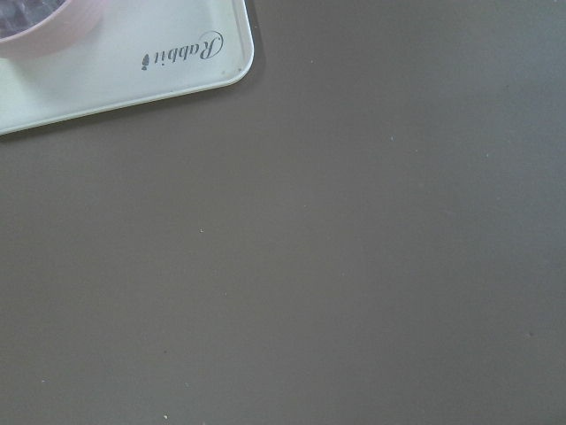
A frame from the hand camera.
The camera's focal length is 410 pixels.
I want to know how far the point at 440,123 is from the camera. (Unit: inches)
16.0 inches
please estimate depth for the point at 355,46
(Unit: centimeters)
41.4 centimeters
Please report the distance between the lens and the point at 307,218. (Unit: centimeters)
40.2 centimeters
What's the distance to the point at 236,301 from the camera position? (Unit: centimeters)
39.8 centimeters
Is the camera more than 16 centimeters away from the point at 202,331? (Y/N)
Y
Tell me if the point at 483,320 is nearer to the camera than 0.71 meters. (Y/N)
Y
